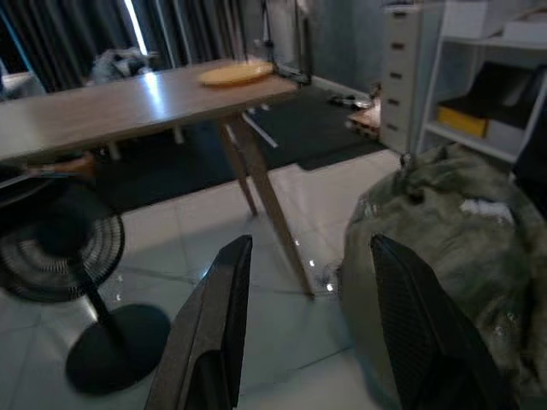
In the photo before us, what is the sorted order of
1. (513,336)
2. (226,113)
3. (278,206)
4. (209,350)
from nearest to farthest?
(209,350) < (513,336) < (226,113) < (278,206)

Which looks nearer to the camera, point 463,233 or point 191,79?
point 463,233

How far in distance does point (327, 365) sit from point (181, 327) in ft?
3.351

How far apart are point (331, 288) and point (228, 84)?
762 mm

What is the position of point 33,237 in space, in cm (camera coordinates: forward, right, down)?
(86.6, -60.2, 8.9)

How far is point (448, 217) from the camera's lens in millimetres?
741

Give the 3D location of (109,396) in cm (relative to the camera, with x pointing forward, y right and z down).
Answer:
(97.8, -46.6, 55.1)

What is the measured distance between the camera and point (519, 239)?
676mm

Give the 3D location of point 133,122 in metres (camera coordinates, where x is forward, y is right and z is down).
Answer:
(0.744, -0.302, -0.168)

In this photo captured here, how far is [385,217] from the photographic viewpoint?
2.858 ft

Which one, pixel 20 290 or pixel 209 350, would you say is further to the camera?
pixel 20 290

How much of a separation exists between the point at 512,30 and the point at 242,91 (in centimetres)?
120.2

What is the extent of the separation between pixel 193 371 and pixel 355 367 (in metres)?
1.023

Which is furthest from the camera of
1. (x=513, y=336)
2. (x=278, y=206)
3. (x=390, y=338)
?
(x=278, y=206)

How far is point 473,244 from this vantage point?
67.8 cm

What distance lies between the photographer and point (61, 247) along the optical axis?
88.4 cm

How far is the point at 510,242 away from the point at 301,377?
0.628 meters

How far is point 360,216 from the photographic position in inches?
36.50

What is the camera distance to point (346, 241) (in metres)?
0.919

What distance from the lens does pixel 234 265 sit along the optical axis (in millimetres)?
97

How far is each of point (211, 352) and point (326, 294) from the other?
119.6 cm

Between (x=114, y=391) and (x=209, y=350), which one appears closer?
(x=209, y=350)

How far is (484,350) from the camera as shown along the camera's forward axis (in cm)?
7.2
